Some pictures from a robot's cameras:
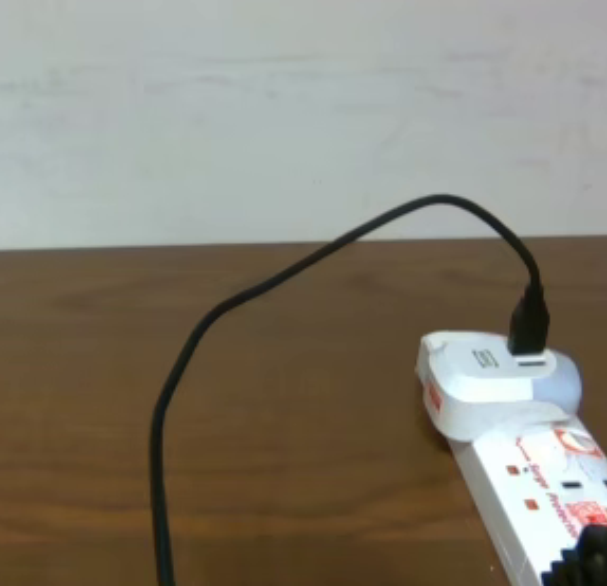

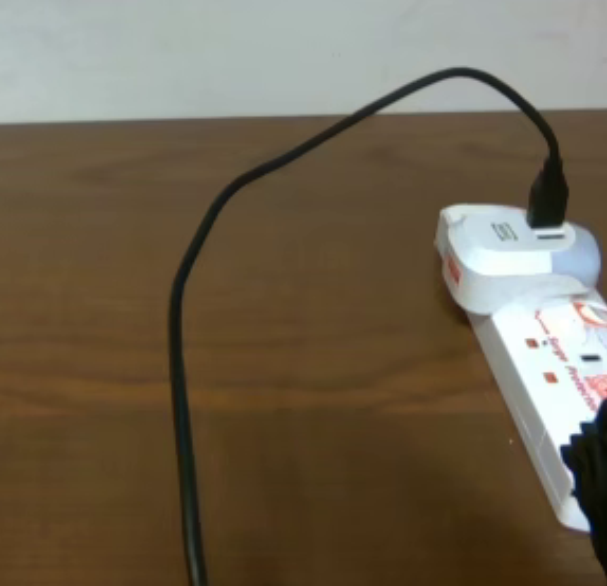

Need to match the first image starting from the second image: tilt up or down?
up

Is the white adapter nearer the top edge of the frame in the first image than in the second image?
no

